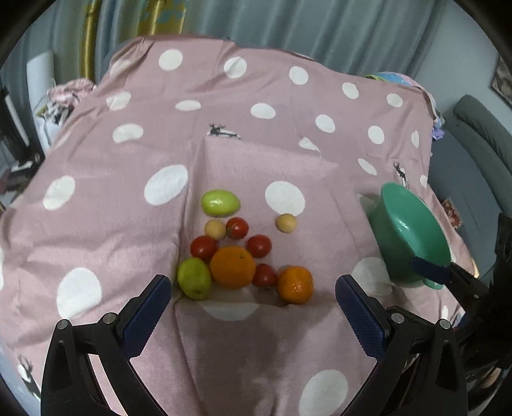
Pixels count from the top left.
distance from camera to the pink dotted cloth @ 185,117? 39.5 cm
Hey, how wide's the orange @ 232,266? 4.4 cm
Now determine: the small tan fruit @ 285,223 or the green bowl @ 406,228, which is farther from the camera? The green bowl
